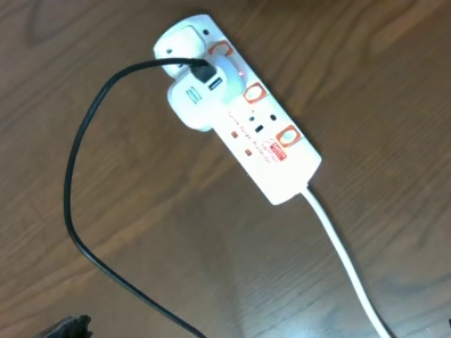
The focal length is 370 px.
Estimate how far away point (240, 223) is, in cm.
38.7
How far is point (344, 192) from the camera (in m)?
0.372
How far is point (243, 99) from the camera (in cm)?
35.7
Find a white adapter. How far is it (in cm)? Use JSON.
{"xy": [222, 100], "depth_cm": 33.0}
